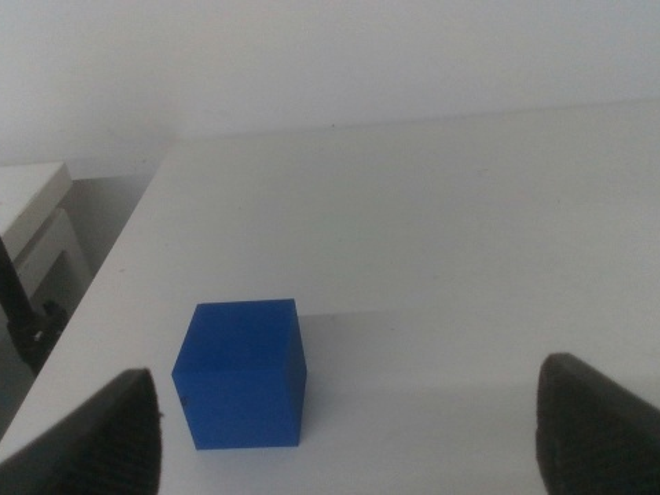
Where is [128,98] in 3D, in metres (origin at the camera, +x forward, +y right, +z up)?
(0.594, -0.191, 0.142)

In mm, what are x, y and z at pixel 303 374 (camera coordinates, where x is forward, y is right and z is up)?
(308, -13, -63)

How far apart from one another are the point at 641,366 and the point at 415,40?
1.186ft

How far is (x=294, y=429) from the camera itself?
0.28 m

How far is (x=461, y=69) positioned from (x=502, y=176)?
138 millimetres

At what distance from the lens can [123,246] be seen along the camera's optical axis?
1.478 feet

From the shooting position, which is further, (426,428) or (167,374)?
(167,374)

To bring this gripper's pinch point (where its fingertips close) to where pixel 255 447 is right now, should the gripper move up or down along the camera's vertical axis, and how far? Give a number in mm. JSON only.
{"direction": "down", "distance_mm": 59}

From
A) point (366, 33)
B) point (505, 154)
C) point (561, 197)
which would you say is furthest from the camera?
point (366, 33)

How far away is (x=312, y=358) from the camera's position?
33.3cm

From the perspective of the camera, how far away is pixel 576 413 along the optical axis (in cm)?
10.0

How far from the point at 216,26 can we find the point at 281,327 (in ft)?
1.24

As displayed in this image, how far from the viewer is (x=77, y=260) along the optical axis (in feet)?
2.01

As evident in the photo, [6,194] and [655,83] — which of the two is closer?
[6,194]

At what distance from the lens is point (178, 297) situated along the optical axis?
15.34 inches

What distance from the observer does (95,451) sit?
0.304 feet

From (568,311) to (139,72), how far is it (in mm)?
436

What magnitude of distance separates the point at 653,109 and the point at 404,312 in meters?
0.37

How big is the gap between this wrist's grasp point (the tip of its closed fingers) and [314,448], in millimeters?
174

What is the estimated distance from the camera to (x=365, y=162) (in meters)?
0.53

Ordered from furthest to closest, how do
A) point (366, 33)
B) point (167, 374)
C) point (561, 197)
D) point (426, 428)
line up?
1. point (366, 33)
2. point (561, 197)
3. point (167, 374)
4. point (426, 428)

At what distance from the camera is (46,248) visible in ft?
1.80

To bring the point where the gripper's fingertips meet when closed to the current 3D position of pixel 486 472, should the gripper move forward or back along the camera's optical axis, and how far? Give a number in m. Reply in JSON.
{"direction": "forward", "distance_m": 0.143}

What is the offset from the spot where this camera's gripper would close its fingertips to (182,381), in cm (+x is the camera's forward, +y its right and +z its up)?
(13.7, -6.5, -2.4)

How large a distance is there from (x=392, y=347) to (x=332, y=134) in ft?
1.01

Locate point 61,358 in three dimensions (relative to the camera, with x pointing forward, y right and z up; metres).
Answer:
(0.347, -0.148, -0.061)
